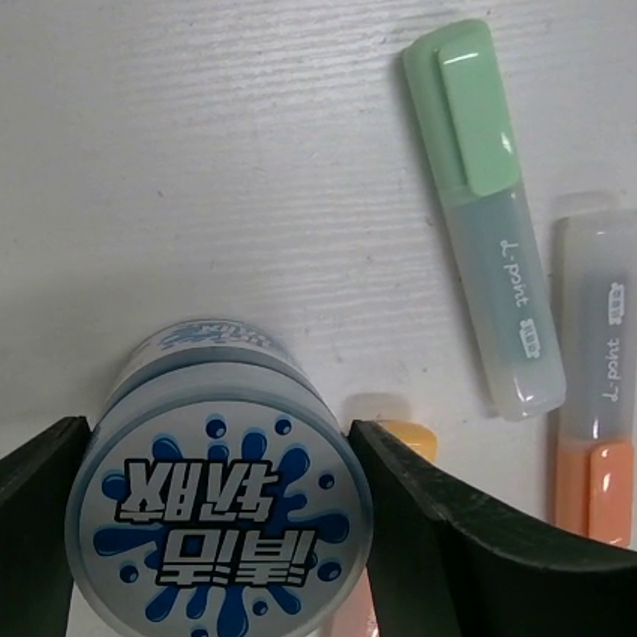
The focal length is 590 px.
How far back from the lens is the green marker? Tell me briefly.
From where the picture was taken, the green marker is about 15.5cm away.
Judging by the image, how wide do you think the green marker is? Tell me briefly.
The breadth of the green marker is about 2.3cm.
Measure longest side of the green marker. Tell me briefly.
Judging from the image, the green marker is about 11.8cm long.
